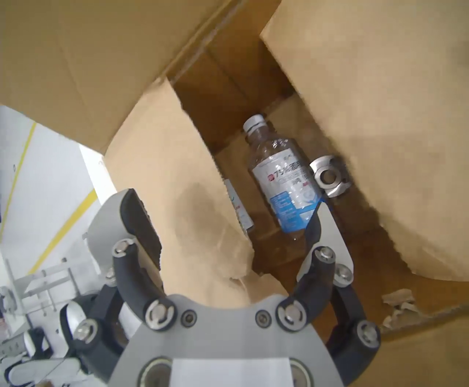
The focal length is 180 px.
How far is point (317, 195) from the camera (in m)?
0.200
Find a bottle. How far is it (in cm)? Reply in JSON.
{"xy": [285, 179], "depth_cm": 20.3}
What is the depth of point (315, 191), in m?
0.200
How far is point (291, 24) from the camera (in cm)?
12.2
